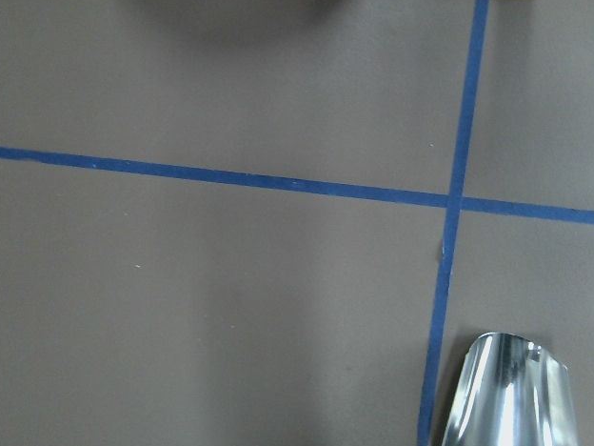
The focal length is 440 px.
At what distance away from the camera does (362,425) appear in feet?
1.133

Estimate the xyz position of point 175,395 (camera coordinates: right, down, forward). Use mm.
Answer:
(-99, 141, 359)

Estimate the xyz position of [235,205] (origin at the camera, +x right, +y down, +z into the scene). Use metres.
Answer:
(-0.049, -0.014, 0.350)

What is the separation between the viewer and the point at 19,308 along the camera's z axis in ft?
1.210

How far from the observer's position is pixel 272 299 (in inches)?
13.75

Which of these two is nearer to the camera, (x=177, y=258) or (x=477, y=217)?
(x=477, y=217)

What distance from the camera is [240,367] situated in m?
0.353

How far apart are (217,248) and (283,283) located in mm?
60

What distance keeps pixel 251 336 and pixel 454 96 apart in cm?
24.3

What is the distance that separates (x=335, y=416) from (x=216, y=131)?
244 millimetres

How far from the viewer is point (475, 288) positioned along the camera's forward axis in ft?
1.097

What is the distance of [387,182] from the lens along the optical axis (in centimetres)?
33.8

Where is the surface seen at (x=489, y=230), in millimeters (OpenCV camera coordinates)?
(146, 5, 332)

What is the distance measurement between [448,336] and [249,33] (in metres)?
0.281

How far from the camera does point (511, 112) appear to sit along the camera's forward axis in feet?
1.077

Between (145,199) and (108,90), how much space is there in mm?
93

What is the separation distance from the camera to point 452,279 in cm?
33.6

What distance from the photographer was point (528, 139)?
328 millimetres

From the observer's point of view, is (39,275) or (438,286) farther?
(39,275)

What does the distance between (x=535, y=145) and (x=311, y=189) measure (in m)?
0.170
